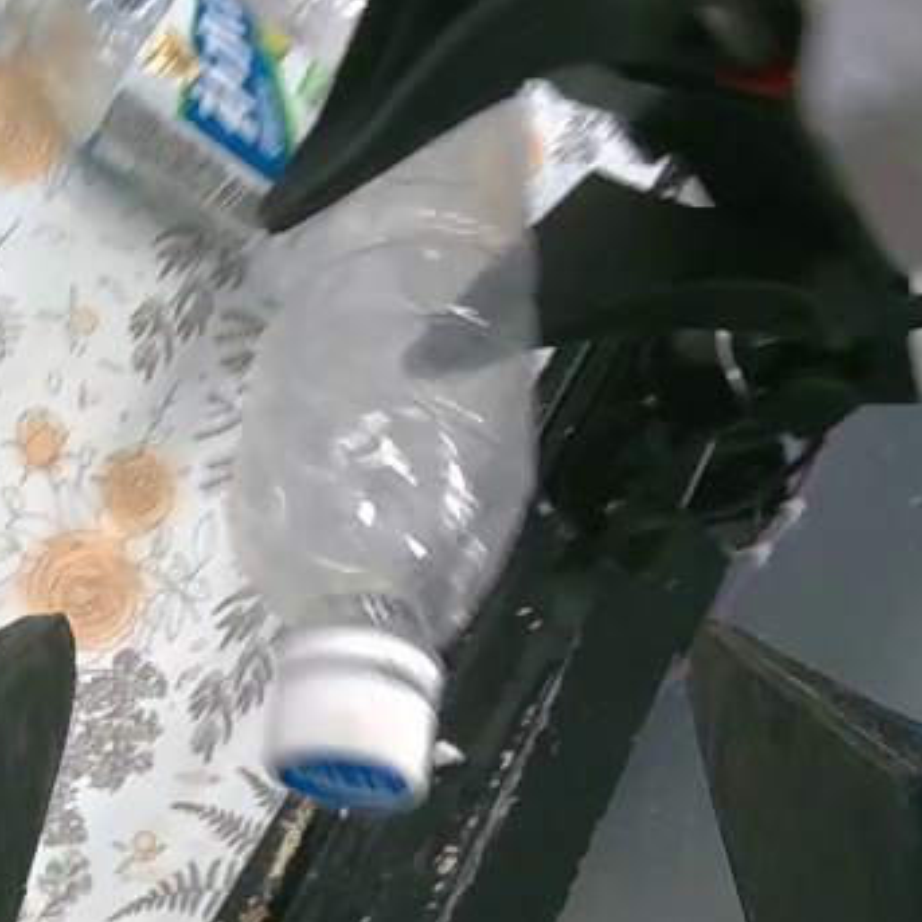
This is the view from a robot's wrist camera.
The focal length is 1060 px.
If the camera can't move and both are equally far away, which of the white cap seen at (350, 743) or the bottle seen at (380, 487) would need a more telephoto setting to fill the picture? the white cap
If a lidar swept both from the same distance, which of the bottle seen at (380, 487) or the white cap seen at (350, 743) would it hit with more beams? the bottle
If the picture were flipped upside down, would the bottle seen at (380, 487) be above the white cap seen at (350, 743)? no
